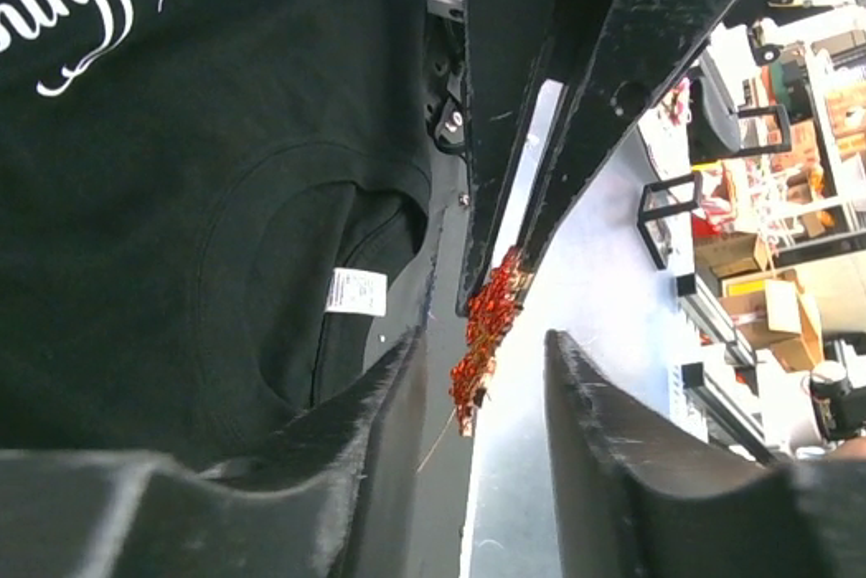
quick one: does the brooch move right or left to get to the white label?
A) left B) right
A
Check this for me: is the white label narrower than 10 millimetres?
A) Yes B) No
B
So to get the white label to the brooch, are we moving it closer to the camera or farther from the camera?
A) closer B) farther
A
